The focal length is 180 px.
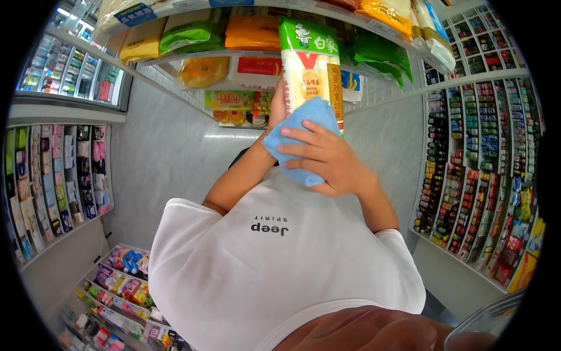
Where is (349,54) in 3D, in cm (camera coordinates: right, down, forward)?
(17.2, -28.4, 31.9)

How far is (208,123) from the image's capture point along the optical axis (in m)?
1.423

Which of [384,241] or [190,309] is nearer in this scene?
[190,309]

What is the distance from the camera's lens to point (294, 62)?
23.7 cm

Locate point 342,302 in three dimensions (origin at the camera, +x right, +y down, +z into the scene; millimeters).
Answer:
(73, 138, 152)

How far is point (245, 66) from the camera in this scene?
1.742 feet

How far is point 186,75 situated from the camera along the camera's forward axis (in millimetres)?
515

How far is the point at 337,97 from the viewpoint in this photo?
0.975 feet

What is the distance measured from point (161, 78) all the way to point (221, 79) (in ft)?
0.706

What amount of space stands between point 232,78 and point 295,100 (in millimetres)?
402

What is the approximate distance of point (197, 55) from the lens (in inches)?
12.30

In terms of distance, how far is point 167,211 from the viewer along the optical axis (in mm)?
260

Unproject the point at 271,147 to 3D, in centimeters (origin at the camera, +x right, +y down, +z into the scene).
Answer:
(-0.7, -5.1, 30.8)

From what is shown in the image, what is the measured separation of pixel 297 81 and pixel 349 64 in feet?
0.641

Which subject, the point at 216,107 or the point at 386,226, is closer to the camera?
the point at 386,226

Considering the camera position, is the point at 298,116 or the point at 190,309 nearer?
the point at 190,309

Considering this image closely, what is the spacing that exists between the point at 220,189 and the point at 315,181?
0.692ft

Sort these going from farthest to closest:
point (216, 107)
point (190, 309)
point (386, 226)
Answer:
1. point (216, 107)
2. point (386, 226)
3. point (190, 309)

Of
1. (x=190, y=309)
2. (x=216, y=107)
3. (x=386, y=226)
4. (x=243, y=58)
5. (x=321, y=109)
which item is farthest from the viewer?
(x=216, y=107)

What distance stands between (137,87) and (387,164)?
2674 millimetres

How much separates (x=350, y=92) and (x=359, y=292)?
61.8cm

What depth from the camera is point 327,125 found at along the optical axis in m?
0.280

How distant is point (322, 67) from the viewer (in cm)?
26.2
